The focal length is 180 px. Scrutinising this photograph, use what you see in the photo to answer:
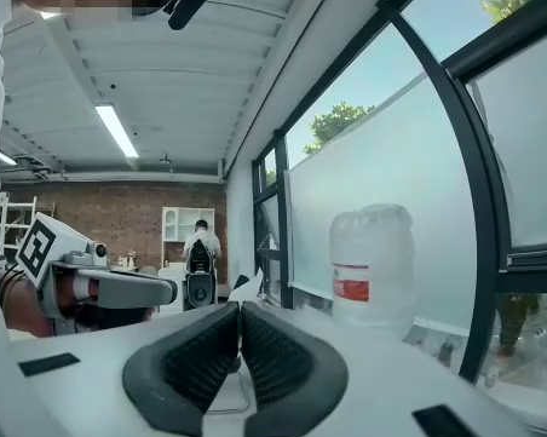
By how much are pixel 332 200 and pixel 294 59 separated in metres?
1.19

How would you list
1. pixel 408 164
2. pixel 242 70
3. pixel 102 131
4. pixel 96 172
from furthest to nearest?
pixel 96 172, pixel 102 131, pixel 242 70, pixel 408 164

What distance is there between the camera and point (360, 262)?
491 millimetres

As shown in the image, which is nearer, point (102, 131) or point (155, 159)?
point (102, 131)

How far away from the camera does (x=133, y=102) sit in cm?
153.4

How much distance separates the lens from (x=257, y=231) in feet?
9.54

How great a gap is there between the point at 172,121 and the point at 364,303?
2.76 meters

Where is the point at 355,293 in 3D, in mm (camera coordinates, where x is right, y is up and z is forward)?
(233, -208, 487)

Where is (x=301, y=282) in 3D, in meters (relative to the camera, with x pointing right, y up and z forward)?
(0.302, -0.656, 1.842)

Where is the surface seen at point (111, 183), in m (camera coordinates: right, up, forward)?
(-3.298, 0.728, 2.826)

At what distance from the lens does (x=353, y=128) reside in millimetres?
1185

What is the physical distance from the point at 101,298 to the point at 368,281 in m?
0.56

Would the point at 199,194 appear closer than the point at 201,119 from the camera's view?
No

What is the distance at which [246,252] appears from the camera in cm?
286.1

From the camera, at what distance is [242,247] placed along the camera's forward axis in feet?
9.35

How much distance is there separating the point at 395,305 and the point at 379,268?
113 millimetres

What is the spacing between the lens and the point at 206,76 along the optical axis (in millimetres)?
1488

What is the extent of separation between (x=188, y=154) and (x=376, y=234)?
3361mm

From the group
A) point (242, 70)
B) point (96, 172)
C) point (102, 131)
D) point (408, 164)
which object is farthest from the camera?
point (96, 172)

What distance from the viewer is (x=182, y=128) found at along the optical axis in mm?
2266

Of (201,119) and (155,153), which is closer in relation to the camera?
(201,119)

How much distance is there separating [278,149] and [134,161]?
2732 millimetres

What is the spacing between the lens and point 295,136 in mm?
1937
